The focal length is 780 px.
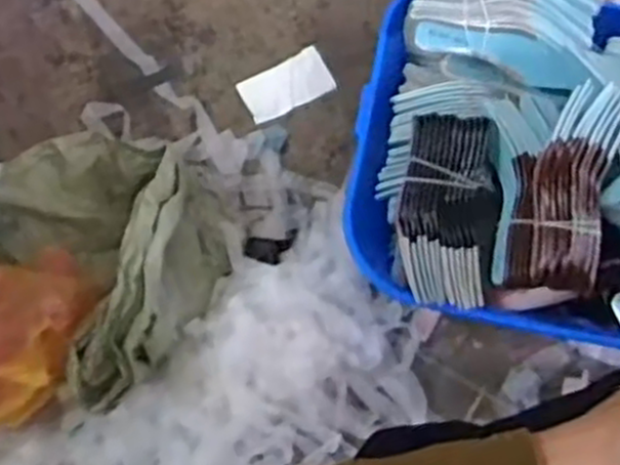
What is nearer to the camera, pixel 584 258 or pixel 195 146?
pixel 584 258

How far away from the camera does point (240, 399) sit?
114.7 cm

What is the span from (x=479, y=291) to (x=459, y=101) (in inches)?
10.22

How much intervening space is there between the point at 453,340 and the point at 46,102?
77.9 centimetres

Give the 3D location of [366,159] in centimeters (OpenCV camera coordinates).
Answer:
(8.2, -10.8, 112.9)

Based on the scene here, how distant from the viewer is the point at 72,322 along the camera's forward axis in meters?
1.09

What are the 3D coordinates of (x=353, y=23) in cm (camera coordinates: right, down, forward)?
(7.5, -36.6, 133.4)

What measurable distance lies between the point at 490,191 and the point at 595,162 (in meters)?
0.15

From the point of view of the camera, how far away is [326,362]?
3.838 feet

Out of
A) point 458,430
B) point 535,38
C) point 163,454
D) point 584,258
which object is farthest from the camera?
point 163,454

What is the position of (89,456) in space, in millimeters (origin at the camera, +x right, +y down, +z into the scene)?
(-318, 320, 1178)

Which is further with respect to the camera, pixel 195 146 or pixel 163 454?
pixel 195 146

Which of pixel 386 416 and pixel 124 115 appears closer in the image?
pixel 386 416

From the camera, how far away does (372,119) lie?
1116mm

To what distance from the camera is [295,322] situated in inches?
45.60

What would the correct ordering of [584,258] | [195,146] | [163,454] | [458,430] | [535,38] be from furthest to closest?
[195,146], [163,454], [535,38], [584,258], [458,430]

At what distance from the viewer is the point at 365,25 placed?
4.360 feet

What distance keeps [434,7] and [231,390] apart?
2.010 feet

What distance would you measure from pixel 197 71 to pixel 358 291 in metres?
0.47

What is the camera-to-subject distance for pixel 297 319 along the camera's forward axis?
3.798 feet

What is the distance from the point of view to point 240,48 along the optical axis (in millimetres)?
1331

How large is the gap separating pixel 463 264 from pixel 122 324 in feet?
1.51

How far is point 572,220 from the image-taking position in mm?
931
